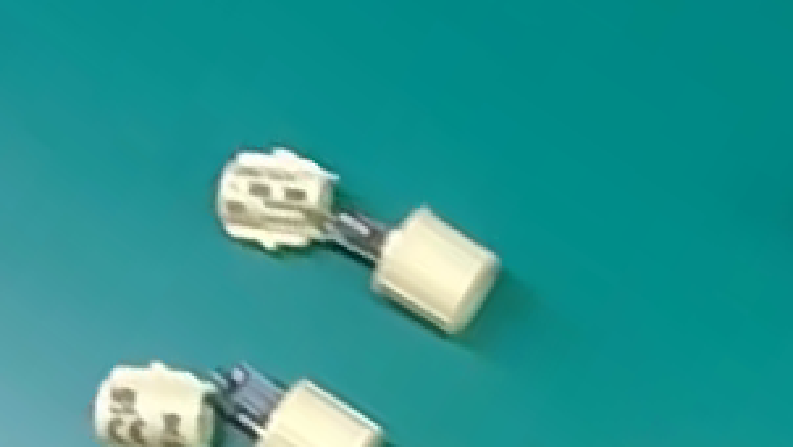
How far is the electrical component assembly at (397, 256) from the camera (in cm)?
33.5
